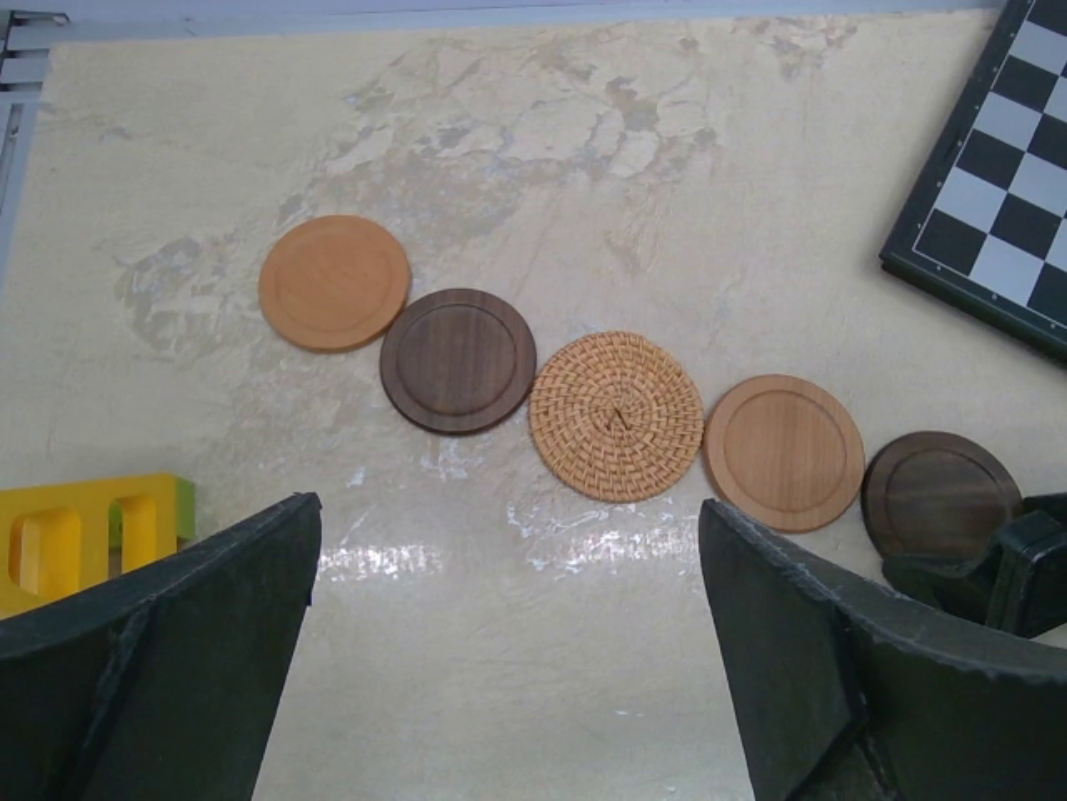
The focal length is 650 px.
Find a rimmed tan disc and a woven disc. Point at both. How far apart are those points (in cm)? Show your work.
Rimmed tan disc: at (335, 279), depth: about 38.7 cm
Woven disc: at (617, 413), depth: about 36.7 cm
Offset across the image: about 18.4 cm
Depth offset = 38.7 - 36.7 = 2.0 cm
Distance = sqrt(offset across the image^2 + depth offset^2) = sqrt(18.4^2 + 2.0^2) = 18.5 cm
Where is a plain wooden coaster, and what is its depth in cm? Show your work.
Pixel: (939, 496)
Edges: (862, 492), (1021, 496)
Span in pixels = sqrt((1021 - 862)^2 + (496 - 492)^2) = 159 px
True span: about 9.0 cm
Distance from the camera = focal length * true span / span in pixels = 650 * 9.0 / 159 = 36.8 cm
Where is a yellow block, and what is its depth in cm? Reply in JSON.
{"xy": [57, 529], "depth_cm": 25.2}
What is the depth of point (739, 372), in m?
0.381
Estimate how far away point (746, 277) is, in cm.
40.1
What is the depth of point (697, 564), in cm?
34.7
